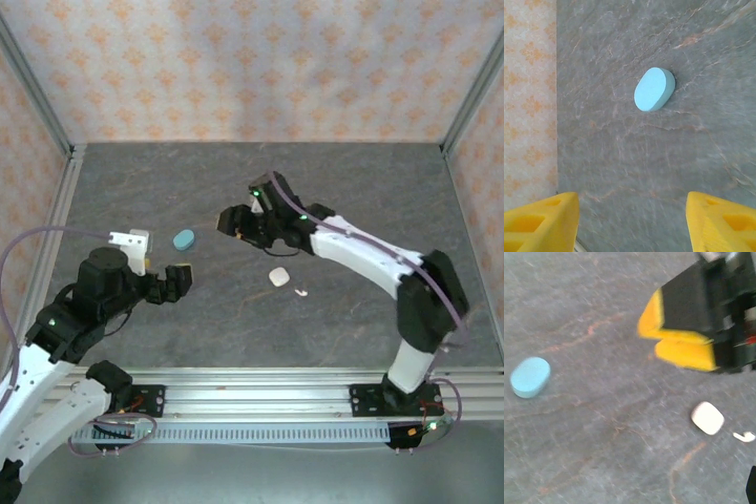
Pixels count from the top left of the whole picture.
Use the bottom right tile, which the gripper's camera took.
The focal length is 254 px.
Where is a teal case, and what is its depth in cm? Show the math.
Location: (530, 376)
Edges: (514, 392), (546, 361)
Span in pixels = sqrt((546 - 514)^2 + (392 - 361)^2) = 45 px
Physical span: about 6.1 cm
Distance = focal length * physical span / span in pixels = 254 * 6.1 / 45 = 34.4 cm
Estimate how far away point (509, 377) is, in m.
0.355
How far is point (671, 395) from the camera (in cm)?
41.2
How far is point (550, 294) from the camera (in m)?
0.459
